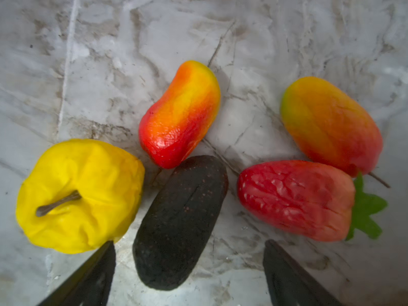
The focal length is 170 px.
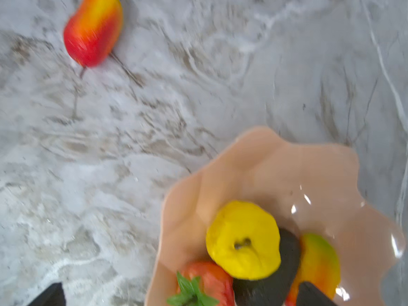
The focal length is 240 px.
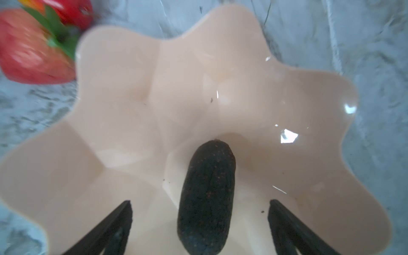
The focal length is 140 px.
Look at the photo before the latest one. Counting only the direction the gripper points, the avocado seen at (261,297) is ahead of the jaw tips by eight centimetres.
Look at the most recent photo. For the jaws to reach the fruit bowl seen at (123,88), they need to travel six centimetres left, six centimetres up and five centimetres forward.
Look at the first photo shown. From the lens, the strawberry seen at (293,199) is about eleven centimetres away.
